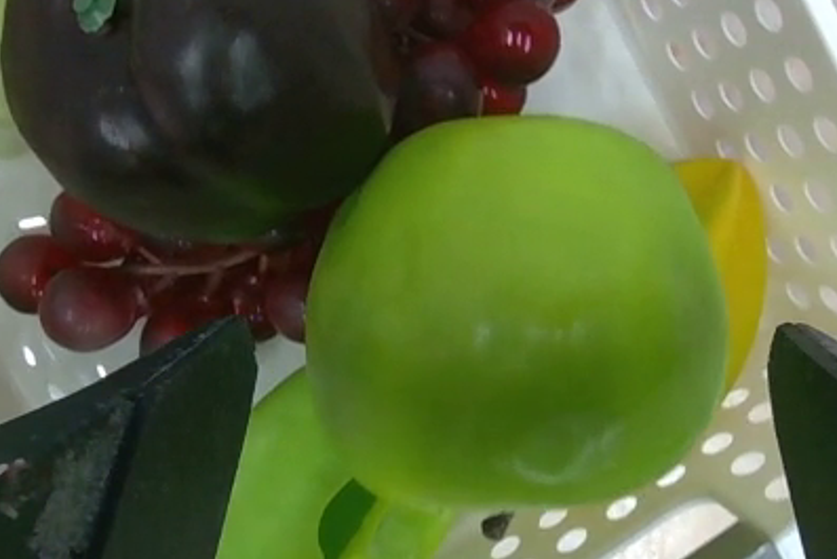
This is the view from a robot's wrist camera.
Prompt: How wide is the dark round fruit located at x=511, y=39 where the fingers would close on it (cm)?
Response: 2.0 centimetres.

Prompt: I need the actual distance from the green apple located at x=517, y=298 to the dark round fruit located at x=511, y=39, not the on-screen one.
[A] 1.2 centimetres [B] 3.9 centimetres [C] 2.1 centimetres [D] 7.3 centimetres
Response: [D]

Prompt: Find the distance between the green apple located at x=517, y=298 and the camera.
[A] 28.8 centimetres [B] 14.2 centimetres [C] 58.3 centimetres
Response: [B]

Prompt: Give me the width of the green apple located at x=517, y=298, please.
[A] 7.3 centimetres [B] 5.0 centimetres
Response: [A]

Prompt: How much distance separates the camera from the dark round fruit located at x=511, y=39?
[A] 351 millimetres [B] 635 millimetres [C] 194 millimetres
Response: [C]

